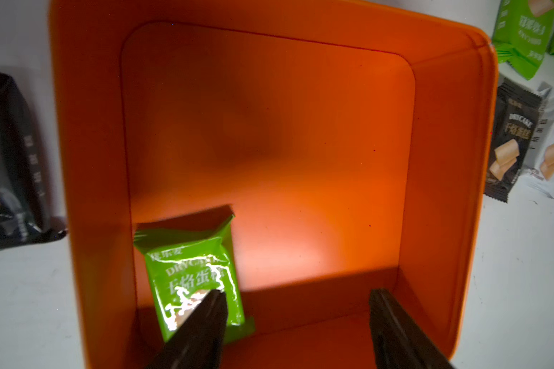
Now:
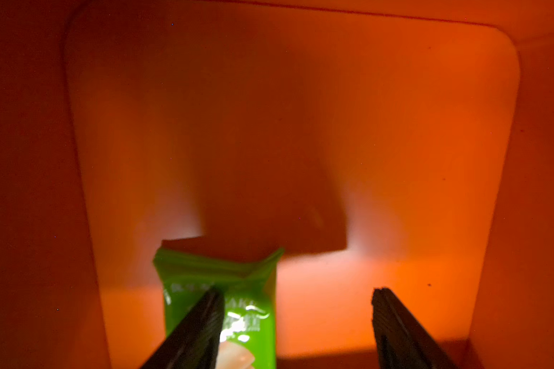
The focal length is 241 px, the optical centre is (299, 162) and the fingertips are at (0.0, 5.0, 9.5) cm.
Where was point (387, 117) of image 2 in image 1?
[336, 108]
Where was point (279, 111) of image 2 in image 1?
[266, 104]
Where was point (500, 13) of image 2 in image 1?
[400, 46]
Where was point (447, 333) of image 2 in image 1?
[384, 262]
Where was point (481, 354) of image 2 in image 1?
[408, 280]
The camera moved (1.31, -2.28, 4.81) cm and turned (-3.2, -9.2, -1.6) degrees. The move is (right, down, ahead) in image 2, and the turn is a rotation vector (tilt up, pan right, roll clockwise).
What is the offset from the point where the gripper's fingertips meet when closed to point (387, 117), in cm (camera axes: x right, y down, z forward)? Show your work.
Same point in image 1: (336, 108)
Lens distortion: small, but non-square pixels can throw off triangulation
Estimated depth ≈ 10.3 cm
Right of the camera = (x - centre x) * depth / focal length = (387 - 299) * 10.3 / 241 = 3.8 cm
Down from the camera = (y - centre y) * depth / focal length = (117 - 162) * 10.3 / 241 = -1.9 cm
Offset = (right, down, depth) - fingertips = (3.8, -1.9, 10.3) - (0.0, 5.0, 9.5) = (3.8, -6.9, 0.8) cm
Between the fingers? no
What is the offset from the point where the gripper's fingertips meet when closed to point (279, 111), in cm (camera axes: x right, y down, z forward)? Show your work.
Same point in image 1: (266, 104)
Lens distortion: small
With the camera's turn undone = (266, 104) rotated by (3.2, 9.2, 1.6) degrees = (307, 90)
Disparity in x = 307 - 279 = 28 px
Pixels from centre = 307 - 299 = 8 px
Depth = (focal length * move right - pixels from centre * move ahead) / disparity = (241 * 1.31 - 8 * 4.81) / 28 = (315.71 - 38.48) / 28 = 277.23 / 28 = 9.9 cm
Right of the camera = (x - centre x) * depth / focal length = (279 - 299) * 9.9 / 241 = -0.8 cm
Down from the camera = (y - centre y) * depth / focal length = (111 - 162) * 9.9 / 241 = -2.1 cm
Offset = (right, down, depth) - fingertips = (-0.8, -2.1, 9.9) - (0.0, 5.0, 9.5) = (-0.8, -7.1, 0.4) cm
Between the fingers? no
